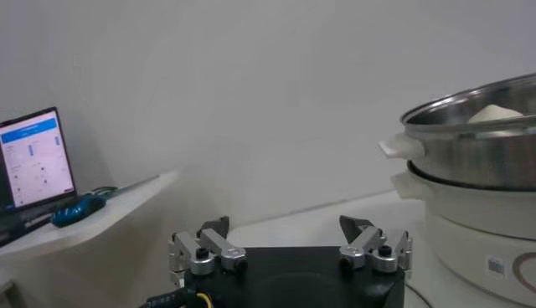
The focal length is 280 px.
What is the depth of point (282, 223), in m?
0.700
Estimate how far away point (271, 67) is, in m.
0.674
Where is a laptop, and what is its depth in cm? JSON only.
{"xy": [38, 188], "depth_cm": 70.2}
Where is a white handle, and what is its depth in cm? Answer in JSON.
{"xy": [404, 147], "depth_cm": 35.6}
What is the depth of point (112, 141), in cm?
76.1
